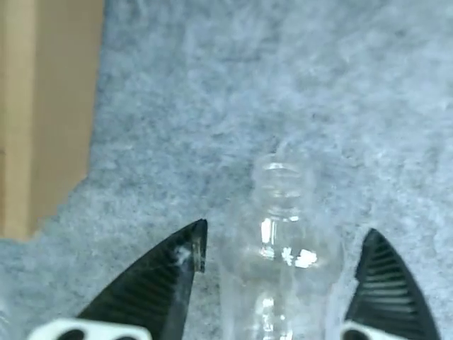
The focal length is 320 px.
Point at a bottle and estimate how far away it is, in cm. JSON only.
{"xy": [280, 265], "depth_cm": 13.1}
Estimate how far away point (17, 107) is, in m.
0.067
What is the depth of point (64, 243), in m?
0.134
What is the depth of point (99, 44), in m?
0.098
